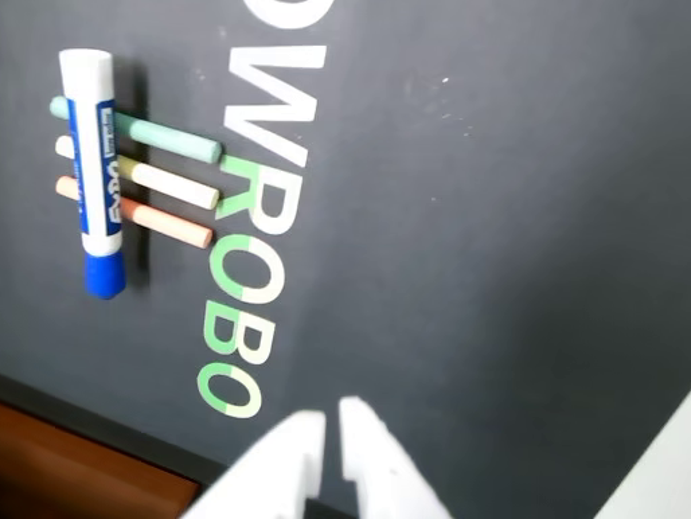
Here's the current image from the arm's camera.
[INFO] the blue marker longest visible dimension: 11.6 centimetres
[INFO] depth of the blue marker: 18.2 centimetres
